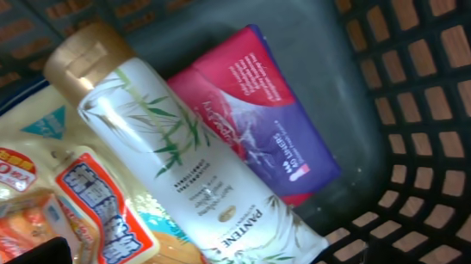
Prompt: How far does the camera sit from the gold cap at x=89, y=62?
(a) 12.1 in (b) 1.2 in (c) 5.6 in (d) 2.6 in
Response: c

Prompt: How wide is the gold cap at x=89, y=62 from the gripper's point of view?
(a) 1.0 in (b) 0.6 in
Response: a

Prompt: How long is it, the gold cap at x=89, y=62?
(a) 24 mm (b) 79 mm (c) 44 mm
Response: c

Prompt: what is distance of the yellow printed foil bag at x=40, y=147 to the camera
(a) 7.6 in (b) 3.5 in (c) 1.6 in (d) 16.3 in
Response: a

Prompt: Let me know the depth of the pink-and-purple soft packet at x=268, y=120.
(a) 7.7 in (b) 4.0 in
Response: a

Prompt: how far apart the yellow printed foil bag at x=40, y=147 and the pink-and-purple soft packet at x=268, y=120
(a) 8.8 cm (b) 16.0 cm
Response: b

